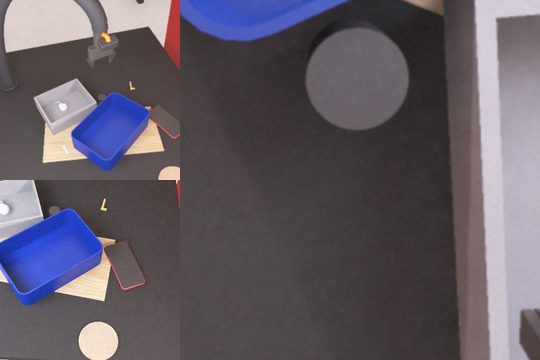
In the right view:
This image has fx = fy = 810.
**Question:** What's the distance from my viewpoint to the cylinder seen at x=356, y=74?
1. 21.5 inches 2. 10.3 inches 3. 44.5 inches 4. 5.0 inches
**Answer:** 2.

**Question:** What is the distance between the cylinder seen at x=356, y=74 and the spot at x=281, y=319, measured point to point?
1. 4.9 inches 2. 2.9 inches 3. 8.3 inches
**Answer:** 1.

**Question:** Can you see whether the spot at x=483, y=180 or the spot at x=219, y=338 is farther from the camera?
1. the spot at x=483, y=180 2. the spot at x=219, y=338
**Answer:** 2.

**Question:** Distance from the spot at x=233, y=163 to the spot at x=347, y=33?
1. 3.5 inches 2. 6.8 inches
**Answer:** 1.

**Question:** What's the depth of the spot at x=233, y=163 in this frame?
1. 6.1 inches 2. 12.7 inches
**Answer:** 2.

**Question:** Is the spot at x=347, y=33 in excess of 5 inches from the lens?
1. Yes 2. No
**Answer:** 1.

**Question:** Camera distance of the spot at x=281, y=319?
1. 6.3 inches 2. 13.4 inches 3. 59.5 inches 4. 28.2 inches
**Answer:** 2.

